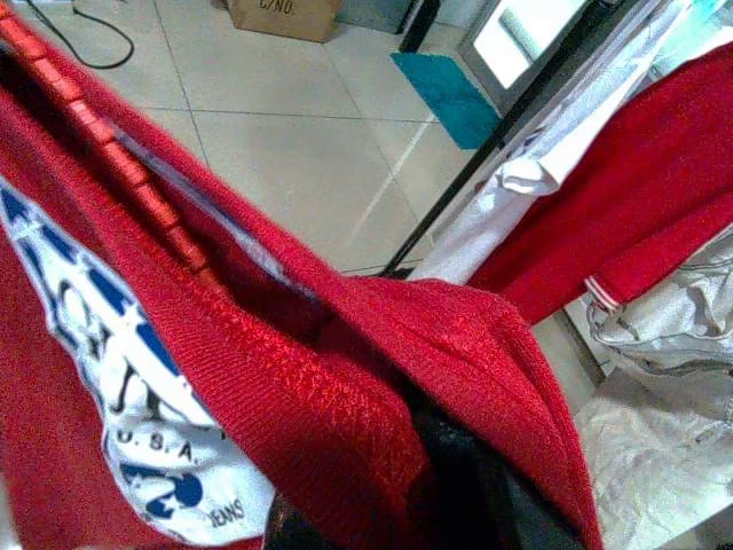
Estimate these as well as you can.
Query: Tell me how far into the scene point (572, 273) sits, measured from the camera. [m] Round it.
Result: 0.59 metres.
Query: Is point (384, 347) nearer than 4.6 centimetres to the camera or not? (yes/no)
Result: No.
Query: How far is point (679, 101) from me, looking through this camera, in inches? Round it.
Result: 22 inches.
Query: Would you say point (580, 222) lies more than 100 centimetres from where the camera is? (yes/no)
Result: No.
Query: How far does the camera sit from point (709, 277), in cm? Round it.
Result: 61 centimetres.
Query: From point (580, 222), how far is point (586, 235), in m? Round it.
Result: 0.04 metres.
